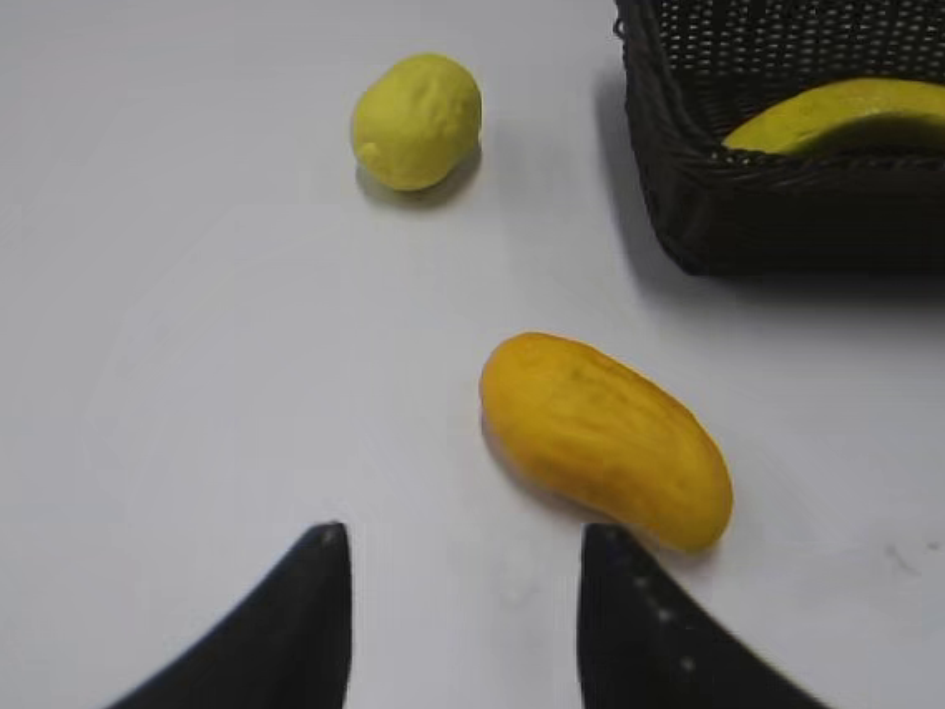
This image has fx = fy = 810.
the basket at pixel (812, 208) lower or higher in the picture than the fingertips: higher
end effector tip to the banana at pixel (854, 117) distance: 42.1 cm
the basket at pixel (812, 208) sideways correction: right 16.0 cm
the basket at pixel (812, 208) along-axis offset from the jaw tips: 27.5 cm
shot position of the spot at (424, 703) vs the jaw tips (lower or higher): lower
